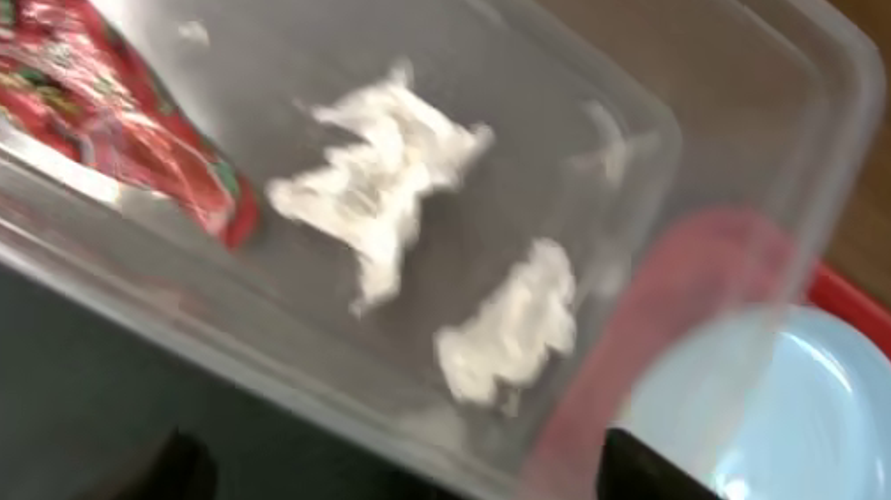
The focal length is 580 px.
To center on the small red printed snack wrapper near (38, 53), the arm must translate left.
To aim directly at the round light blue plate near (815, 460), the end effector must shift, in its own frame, down.
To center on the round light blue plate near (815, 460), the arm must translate right.
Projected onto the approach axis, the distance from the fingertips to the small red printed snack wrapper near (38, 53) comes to 162 millimeters.
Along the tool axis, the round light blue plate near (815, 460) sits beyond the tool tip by 150 millimeters.
